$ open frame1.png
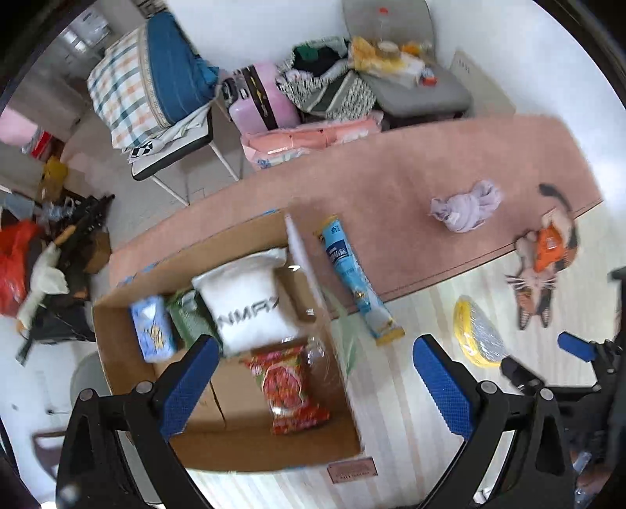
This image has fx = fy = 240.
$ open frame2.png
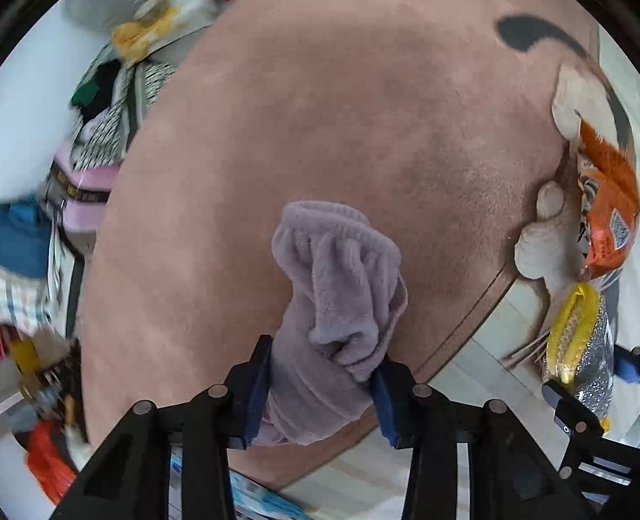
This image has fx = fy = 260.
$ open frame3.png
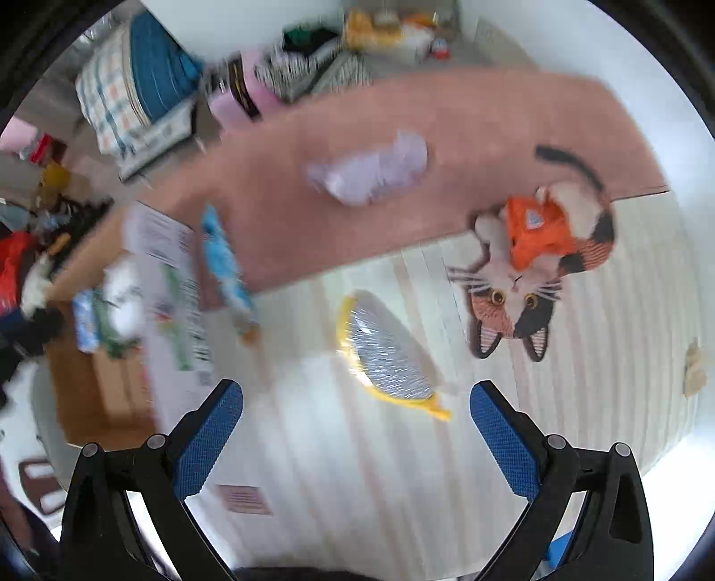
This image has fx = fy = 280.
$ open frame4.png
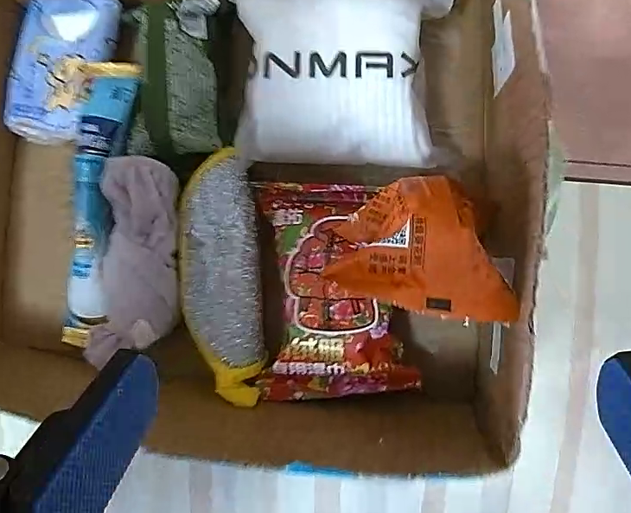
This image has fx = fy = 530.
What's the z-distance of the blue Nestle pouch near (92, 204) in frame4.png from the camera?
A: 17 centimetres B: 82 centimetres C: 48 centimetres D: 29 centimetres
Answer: D
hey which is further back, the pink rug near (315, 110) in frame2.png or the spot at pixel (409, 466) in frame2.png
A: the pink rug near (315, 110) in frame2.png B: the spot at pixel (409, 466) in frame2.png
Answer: B
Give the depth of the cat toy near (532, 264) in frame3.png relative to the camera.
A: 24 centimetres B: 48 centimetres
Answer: A
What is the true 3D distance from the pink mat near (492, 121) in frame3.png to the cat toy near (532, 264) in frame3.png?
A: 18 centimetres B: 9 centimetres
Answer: A
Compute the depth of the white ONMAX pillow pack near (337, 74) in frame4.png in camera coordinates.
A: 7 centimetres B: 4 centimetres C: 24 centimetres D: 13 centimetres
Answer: C
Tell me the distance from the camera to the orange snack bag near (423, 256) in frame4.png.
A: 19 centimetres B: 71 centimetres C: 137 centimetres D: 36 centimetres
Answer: A
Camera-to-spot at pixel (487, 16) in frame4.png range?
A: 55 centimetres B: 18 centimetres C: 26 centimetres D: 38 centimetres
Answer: C
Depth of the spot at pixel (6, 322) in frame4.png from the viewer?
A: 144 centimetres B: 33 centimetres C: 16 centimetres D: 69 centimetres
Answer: B
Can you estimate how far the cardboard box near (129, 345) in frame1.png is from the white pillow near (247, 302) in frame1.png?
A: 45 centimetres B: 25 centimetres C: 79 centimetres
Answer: B
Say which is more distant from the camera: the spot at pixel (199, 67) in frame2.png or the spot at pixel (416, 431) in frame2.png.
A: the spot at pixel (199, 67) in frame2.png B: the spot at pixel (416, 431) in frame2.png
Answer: A
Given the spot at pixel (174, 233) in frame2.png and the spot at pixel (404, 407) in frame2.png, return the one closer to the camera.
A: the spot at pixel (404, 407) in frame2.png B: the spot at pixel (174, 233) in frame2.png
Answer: A
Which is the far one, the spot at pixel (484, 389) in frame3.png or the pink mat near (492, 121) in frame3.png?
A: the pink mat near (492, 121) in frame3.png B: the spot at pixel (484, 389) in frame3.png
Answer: A
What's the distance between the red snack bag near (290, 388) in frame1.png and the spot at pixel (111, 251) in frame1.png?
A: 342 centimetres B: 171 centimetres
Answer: B
